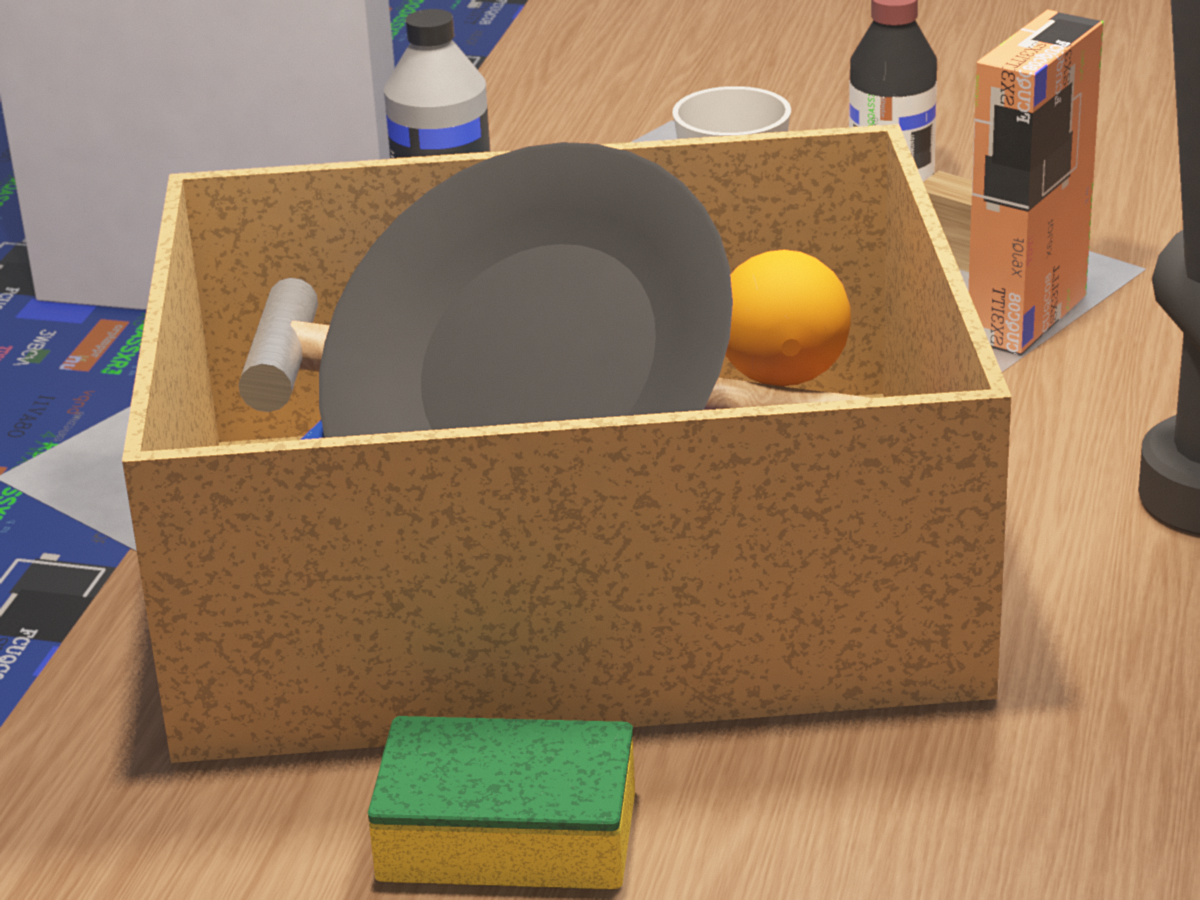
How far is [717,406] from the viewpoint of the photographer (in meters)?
1.336

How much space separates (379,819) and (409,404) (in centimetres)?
25.6

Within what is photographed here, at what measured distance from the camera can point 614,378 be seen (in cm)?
127.4

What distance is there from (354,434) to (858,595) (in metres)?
0.271

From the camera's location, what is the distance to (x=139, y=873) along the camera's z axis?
117.1cm

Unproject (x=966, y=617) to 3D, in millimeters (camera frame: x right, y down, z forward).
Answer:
(174, 80, 1227)

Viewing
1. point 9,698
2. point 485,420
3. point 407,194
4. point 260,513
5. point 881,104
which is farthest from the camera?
point 9,698

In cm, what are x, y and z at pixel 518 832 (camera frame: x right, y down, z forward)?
(-3.6, 16.8, 113.4)

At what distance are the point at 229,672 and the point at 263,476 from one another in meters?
0.110

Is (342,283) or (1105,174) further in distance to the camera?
(1105,174)

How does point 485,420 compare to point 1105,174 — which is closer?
point 485,420

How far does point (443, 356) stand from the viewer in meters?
1.320

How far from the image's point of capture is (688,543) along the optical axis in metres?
1.194

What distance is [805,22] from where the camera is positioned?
78.64 inches

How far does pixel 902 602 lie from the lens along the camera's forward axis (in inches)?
48.02

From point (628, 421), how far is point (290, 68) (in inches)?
64.83

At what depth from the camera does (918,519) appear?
1.196 meters
